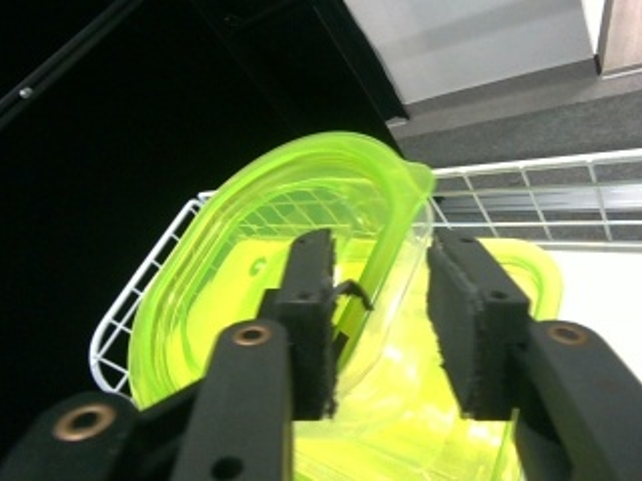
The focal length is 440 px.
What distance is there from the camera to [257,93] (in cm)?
140.1

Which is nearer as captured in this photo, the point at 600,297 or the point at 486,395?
the point at 486,395

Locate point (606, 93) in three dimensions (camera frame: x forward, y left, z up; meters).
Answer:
(1.328, -0.909, 0.469)

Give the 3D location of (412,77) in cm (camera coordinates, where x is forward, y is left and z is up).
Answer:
(182.5, -38.8, 69.3)

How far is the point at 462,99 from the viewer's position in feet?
5.664

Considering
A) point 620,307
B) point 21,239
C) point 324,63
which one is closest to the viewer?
point 620,307

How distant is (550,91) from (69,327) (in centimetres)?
163.8

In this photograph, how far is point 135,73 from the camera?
44.98 inches

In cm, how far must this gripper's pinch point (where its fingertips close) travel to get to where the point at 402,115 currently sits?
191.0

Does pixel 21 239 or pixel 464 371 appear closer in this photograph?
pixel 464 371

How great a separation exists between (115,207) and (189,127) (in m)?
0.307

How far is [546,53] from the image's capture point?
1472 millimetres

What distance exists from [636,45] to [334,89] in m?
1.016

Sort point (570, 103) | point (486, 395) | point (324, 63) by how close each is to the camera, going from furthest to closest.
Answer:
point (570, 103) > point (324, 63) > point (486, 395)

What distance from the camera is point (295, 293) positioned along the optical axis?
79mm

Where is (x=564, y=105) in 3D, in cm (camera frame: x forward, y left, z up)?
(139.4, -80.8, 44.9)

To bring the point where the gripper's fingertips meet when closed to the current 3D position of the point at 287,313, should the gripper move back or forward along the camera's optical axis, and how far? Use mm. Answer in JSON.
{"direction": "back", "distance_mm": 35}

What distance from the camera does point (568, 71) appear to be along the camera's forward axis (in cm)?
148.3

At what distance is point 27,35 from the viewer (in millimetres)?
984

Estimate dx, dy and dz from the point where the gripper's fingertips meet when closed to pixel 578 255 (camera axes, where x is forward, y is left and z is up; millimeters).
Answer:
(78, -101, 0)

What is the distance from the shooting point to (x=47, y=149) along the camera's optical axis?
101.9 centimetres

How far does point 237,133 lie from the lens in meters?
1.363

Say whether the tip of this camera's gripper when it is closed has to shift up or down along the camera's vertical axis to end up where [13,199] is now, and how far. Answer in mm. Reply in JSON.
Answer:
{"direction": "up", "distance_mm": 96}

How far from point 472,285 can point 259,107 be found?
1413 millimetres

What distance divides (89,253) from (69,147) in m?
0.257

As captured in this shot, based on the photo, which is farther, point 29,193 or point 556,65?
point 556,65
